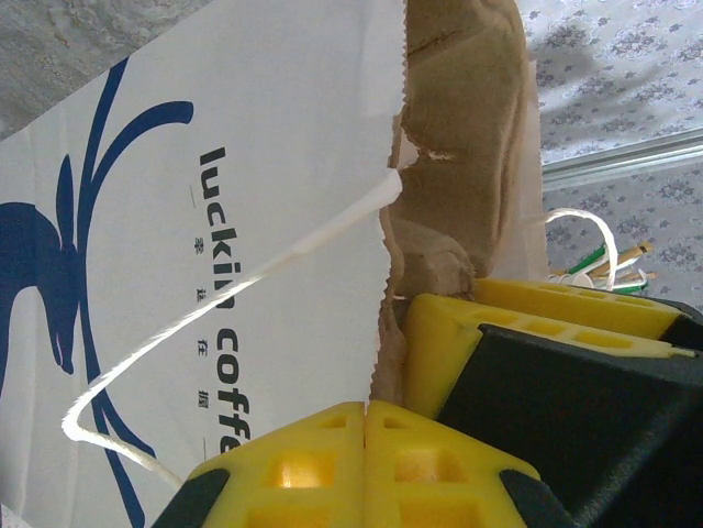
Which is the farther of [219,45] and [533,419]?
[219,45]

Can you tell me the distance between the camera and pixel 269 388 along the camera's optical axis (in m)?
0.129

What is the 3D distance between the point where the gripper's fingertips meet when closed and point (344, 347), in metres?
0.022

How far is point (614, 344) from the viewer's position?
91 mm

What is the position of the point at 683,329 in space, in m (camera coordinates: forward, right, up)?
(0.116, 0.089, -0.018)

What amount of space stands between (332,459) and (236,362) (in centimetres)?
7.9

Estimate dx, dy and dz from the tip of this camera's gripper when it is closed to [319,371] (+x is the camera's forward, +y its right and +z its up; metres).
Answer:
(0.022, -0.011, 0.007)

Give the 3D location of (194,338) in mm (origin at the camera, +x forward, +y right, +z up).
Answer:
(158, -59, -27)

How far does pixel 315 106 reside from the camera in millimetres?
117

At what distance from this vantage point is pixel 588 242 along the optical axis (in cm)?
81.8

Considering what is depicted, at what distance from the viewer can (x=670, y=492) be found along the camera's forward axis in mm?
74

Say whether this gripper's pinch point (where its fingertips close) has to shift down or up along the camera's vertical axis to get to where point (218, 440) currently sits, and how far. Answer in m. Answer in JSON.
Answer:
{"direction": "down", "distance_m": 0.026}

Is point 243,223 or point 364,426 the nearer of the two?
point 364,426

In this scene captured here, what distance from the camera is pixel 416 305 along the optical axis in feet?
0.396

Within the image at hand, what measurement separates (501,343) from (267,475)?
0.052 metres

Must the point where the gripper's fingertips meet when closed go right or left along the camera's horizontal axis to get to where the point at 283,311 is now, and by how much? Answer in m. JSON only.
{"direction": "left", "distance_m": 0.022}

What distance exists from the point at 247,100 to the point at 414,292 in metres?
0.080

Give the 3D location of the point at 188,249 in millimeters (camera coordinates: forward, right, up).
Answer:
(162, -64, 6)

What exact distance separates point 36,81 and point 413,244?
325mm

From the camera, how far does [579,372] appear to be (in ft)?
0.258

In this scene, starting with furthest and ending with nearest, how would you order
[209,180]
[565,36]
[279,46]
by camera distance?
[565,36], [209,180], [279,46]

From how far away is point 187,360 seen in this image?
162mm

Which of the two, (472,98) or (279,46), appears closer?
(279,46)

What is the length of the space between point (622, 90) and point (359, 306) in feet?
2.430

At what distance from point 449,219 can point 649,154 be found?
780 millimetres

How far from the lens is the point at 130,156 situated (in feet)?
0.623

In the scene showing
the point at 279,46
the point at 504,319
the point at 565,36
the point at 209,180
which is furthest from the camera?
the point at 565,36
